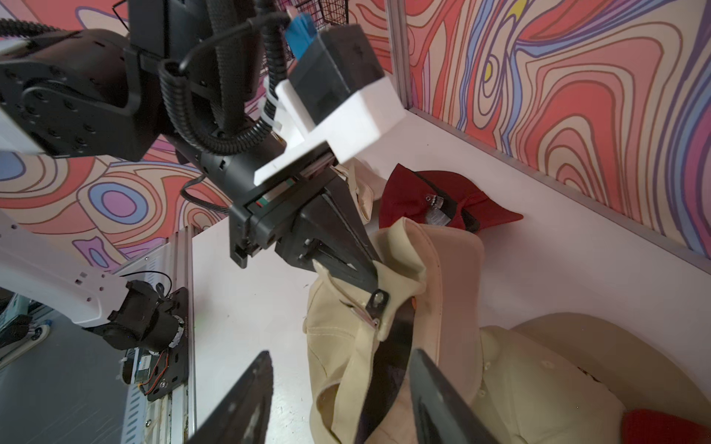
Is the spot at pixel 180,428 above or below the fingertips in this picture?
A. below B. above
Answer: A. below
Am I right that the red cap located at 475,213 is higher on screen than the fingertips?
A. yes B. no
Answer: A. yes
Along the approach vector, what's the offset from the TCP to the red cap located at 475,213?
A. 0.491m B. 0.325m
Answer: B. 0.325m
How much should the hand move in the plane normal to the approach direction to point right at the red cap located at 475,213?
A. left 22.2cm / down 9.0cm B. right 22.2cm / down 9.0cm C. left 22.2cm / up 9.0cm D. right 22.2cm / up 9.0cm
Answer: B. right 22.2cm / down 9.0cm
